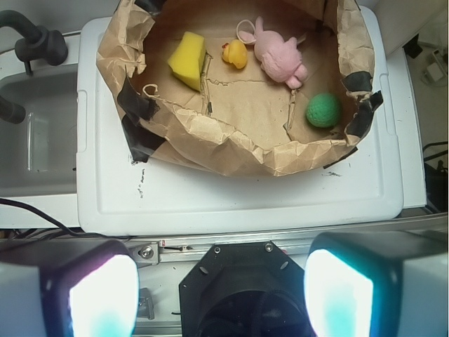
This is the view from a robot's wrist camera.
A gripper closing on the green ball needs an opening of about 0.040 metres.
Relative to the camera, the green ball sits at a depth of 0.263 metres.
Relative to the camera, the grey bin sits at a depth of 0.310 metres.
